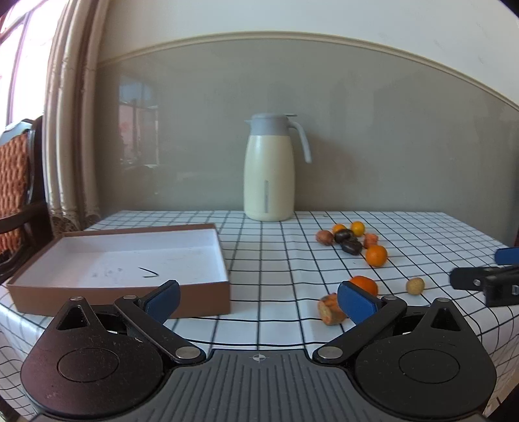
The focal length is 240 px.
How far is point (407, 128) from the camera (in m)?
0.653
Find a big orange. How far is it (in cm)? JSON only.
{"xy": [375, 254], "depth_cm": 37.1}
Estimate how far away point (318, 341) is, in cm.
22.7
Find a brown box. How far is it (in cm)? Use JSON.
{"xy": [98, 266], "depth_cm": 35.8}
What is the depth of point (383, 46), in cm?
57.3
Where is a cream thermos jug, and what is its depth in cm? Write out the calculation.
Location: (269, 175)
Endpoints: (275, 220), (279, 114)
Apparent size = sqrt((279 - 275)**2 + (220 - 114)**2) = 106 px
Real size ~ 26.8 cm
Distance from the camera = focal length * real size / apparent size = 240 * 26.8 / 106 = 60.7 cm
